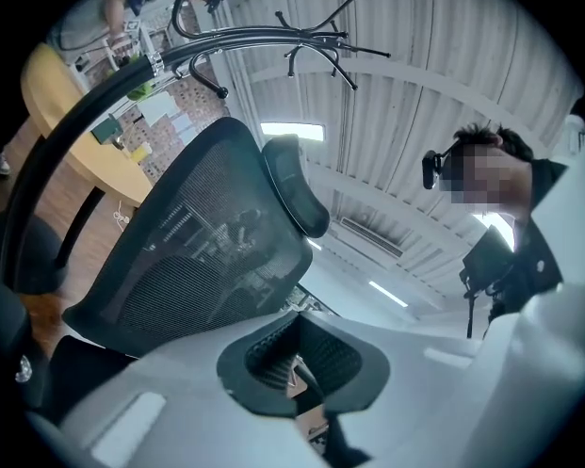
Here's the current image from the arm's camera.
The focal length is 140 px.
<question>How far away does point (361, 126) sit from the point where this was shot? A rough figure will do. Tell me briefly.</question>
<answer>The camera is separated from point (361, 126) by 5 ft.</answer>
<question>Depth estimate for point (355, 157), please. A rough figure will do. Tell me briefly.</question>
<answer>Along the camera's viewing axis, point (355, 157) is 6 ft out.</answer>
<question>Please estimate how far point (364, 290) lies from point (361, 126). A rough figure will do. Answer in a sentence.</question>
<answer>The vector from point (364, 290) to point (361, 126) has a length of 13 ft.</answer>
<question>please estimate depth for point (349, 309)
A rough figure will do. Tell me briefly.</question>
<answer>The distance from the camera to point (349, 309) is 11 ft.</answer>
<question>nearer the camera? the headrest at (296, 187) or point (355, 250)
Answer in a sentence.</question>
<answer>Measured from the camera, the closer of the headrest at (296, 187) and point (355, 250) is the headrest at (296, 187).</answer>
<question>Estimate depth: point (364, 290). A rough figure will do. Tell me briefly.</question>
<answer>Point (364, 290) lies at roughly 12 ft from the camera.</answer>
